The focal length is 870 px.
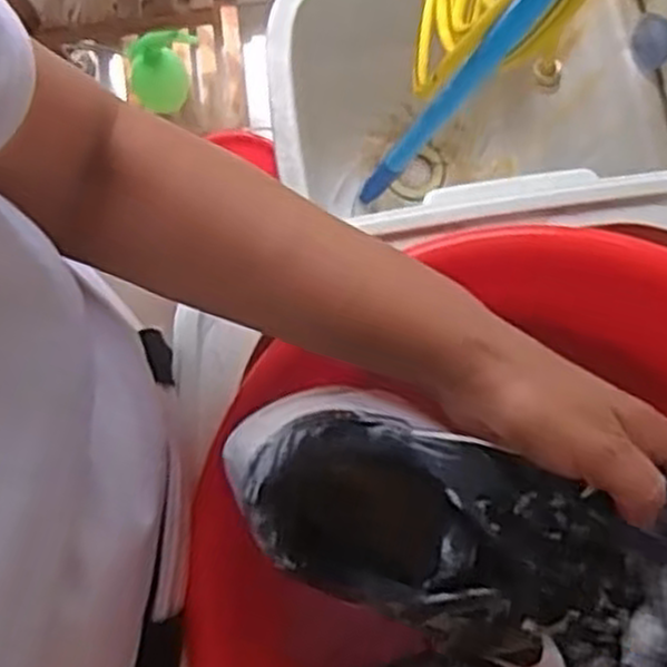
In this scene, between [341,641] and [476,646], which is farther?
[341,641]

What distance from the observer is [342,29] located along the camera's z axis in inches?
42.64

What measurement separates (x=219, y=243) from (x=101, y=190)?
0.191 feet

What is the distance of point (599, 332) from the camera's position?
0.498 metres

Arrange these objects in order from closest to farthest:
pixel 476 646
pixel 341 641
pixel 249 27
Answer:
pixel 476 646, pixel 341 641, pixel 249 27

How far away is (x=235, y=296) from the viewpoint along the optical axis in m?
0.413

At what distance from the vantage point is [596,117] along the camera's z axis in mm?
946

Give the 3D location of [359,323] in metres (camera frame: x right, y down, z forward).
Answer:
(0.011, -0.006, 0.403)

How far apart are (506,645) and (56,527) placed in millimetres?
198

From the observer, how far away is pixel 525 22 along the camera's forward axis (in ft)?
2.448

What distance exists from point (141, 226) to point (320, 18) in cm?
76.6

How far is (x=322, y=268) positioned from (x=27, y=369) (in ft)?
0.507

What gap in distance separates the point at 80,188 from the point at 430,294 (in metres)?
0.164

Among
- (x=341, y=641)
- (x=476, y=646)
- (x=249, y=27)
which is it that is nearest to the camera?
(x=476, y=646)

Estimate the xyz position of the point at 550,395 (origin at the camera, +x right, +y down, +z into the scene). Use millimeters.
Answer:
(93, 25, 387)

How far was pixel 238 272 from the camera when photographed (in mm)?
403

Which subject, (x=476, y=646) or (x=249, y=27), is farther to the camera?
(x=249, y=27)

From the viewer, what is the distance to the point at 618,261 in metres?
0.480

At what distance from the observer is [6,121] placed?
1.004ft

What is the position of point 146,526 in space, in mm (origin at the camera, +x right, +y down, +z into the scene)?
(-81, 81, 380)

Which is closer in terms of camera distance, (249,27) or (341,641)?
(341,641)

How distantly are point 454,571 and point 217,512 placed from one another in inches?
7.46

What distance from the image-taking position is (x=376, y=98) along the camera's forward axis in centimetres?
115.4
